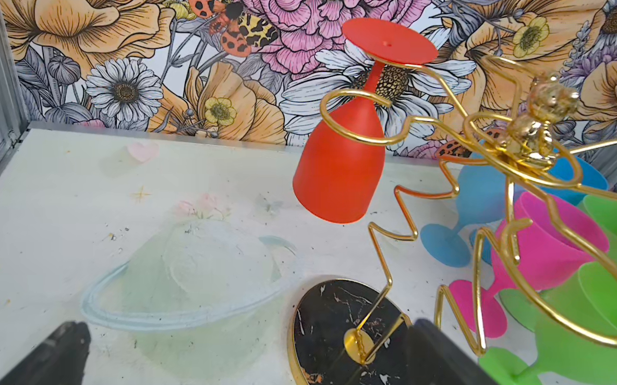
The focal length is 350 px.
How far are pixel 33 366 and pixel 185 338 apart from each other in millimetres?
348

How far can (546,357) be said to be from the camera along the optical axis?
0.415 m

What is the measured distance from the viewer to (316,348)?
0.410m

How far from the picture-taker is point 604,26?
2.156 ft

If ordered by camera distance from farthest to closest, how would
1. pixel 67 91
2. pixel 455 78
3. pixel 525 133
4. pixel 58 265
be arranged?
pixel 455 78 > pixel 67 91 > pixel 58 265 > pixel 525 133

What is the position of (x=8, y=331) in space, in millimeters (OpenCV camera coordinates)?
(-308, 135, 333)

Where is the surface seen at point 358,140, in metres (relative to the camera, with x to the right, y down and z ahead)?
(0.040, -0.044, 0.315)

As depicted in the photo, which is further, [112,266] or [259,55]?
[259,55]

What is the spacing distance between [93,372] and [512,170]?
393 mm

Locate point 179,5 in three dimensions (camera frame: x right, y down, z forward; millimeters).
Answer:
(-194, -262, 476)

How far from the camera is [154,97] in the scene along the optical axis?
0.569 metres

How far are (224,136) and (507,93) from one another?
0.537 metres

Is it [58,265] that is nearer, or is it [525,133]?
[525,133]

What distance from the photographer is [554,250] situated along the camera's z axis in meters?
0.412

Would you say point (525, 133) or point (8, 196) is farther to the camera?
point (8, 196)

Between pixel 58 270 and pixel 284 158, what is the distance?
0.386 m

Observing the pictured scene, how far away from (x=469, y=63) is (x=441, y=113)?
0.099m

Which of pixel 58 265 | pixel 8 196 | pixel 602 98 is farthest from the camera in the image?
pixel 602 98

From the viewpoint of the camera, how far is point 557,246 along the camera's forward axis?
0.409 meters

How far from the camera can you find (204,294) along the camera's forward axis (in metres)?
0.429

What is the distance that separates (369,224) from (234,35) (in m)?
0.346

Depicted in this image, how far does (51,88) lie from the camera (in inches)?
20.37

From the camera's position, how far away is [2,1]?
0.413 m
